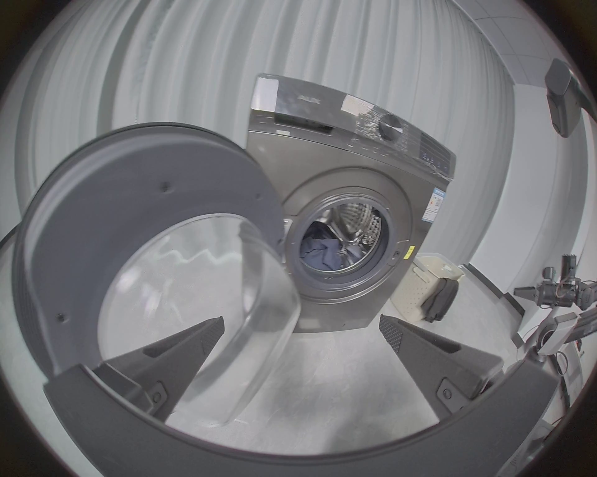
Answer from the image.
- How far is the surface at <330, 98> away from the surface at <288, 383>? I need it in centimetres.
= 84.6
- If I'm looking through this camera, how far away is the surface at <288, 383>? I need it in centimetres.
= 46.3
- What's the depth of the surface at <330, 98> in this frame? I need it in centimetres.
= 25.8
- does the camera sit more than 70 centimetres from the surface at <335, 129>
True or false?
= False.
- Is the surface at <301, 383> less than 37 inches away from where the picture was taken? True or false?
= True.
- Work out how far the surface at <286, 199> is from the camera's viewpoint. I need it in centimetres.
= 36.4
